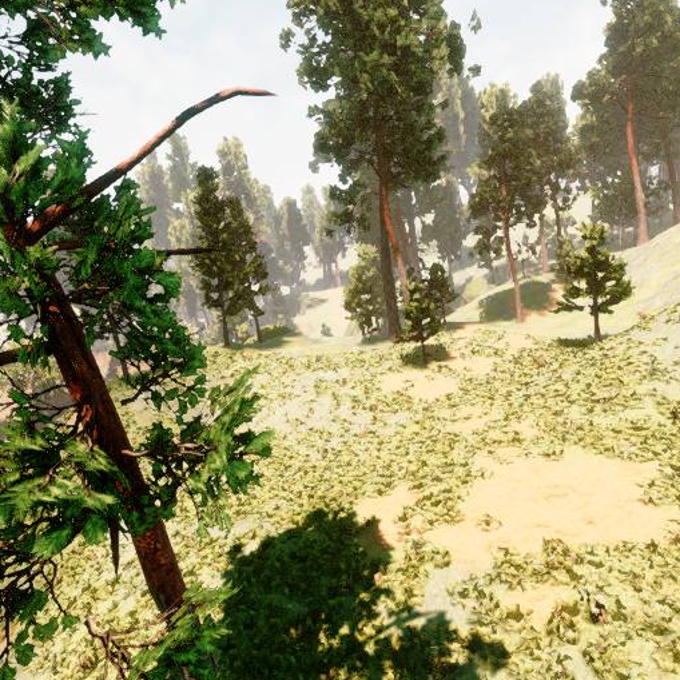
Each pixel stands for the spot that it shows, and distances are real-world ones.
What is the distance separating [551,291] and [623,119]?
3517 cm

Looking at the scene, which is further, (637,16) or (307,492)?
(637,16)

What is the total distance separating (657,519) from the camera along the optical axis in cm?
1263

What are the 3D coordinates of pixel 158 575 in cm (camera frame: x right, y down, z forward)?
(-273, 350, 638)

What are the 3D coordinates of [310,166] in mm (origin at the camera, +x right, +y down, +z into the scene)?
(-5268, -30303, 73187)

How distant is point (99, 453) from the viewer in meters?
3.10

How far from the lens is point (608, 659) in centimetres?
866

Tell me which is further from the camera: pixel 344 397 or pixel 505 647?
pixel 344 397

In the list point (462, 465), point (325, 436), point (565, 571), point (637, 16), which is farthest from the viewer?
point (637, 16)

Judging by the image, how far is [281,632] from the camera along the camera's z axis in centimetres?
1233

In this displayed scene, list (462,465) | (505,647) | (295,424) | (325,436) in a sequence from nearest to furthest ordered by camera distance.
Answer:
(505,647)
(462,465)
(325,436)
(295,424)

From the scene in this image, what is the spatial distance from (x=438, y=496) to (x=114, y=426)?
12995mm

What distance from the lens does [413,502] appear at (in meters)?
15.8

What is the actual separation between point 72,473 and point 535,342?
118 ft

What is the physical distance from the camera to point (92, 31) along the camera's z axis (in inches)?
195

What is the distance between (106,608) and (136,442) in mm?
15227

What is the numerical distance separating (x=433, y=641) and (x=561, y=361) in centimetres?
1825

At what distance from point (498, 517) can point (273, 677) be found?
796 centimetres

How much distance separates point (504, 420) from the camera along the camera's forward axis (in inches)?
801

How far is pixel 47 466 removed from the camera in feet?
9.25

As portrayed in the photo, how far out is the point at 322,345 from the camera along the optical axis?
44542mm

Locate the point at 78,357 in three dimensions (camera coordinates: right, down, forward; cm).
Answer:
(-233, 15, 369)

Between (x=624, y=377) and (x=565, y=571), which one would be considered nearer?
(x=565, y=571)
